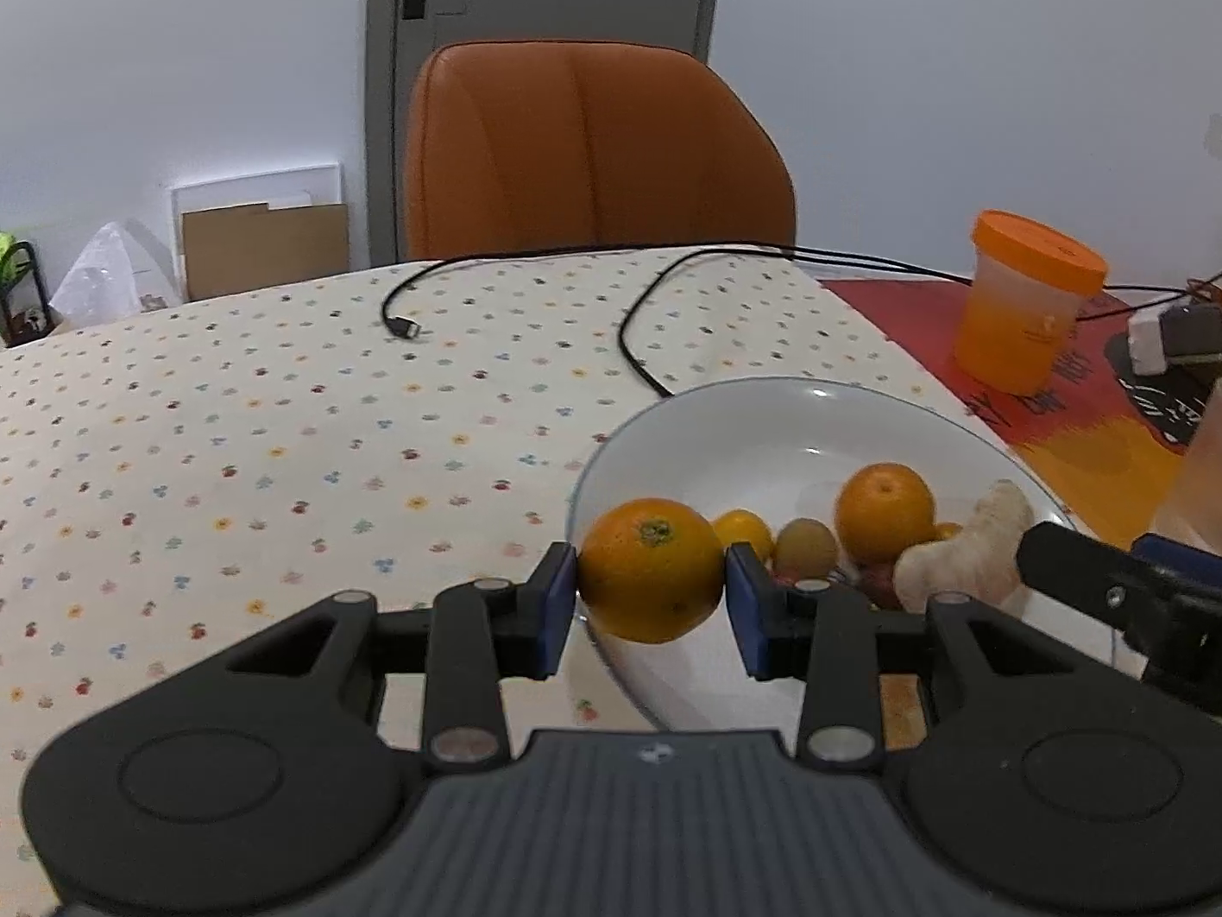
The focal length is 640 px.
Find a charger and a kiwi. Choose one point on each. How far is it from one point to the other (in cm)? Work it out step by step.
Charger: pixel (1180, 336), depth: about 42.9 cm
Kiwi: pixel (804, 550), depth: about 22.4 cm
Gap across the image: about 43.2 cm
Depth gap = 42.9 - 22.4 = 20.5 cm
Total distance = sqrt(gap across the image^2 + depth gap^2) = sqrt(43.2^2 + 20.5^2) = 47.8 cm
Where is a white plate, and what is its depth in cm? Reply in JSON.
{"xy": [801, 425], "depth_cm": 28.6}
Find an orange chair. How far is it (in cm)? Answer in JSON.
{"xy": [590, 148], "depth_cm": 63.3}
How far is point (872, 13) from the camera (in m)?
1.010
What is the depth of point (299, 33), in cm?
115.2
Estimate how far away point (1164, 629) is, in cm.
9.5
